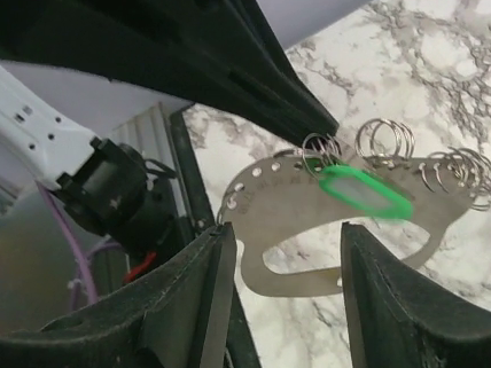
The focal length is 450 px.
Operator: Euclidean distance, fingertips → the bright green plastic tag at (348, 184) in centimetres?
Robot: 5.1 cm
